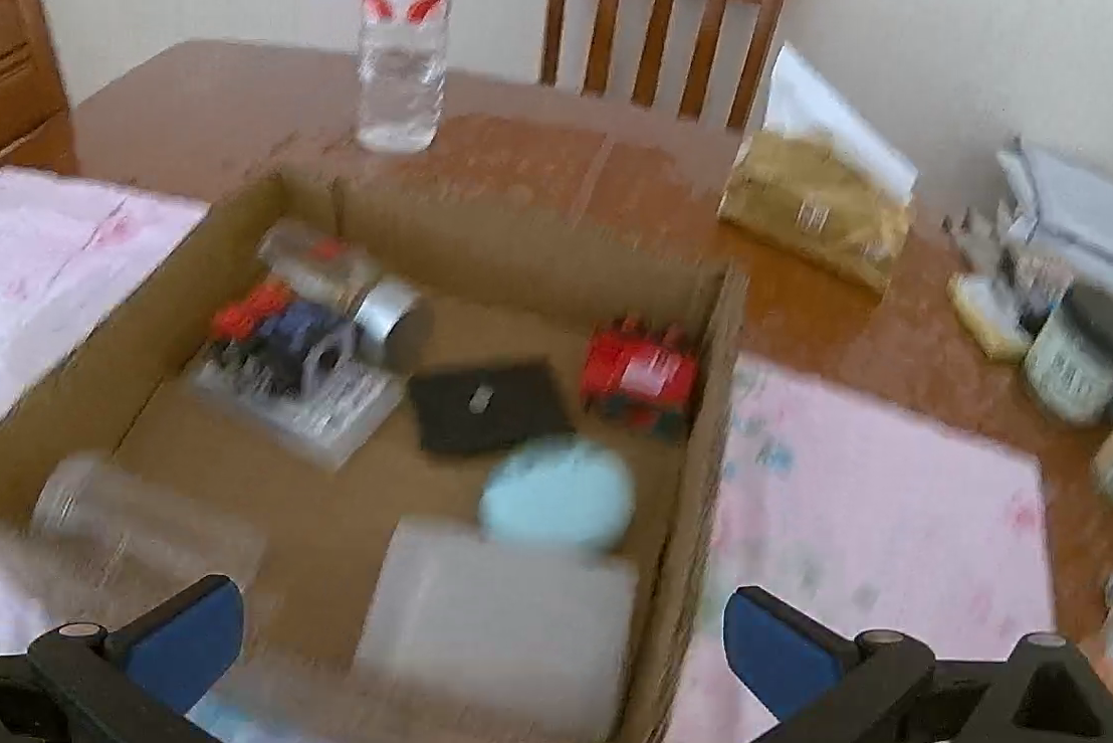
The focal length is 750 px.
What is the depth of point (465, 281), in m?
0.393
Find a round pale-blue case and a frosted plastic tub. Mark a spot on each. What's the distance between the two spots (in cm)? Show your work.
Round pale-blue case: at (558, 494), depth ~ 28.0 cm
Frosted plastic tub: at (501, 619), depth ~ 23.0 cm
Offset across the image ~ 4.1 cm
Depth offset = 28.0 - 23.0 = 5.0 cm
Straight-line distance = sqrt(offset across the image**2 + depth offset**2) = sqrt(4.1**2 + 5.0**2) = 6.5 cm
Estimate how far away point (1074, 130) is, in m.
0.939
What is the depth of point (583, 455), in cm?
29.3
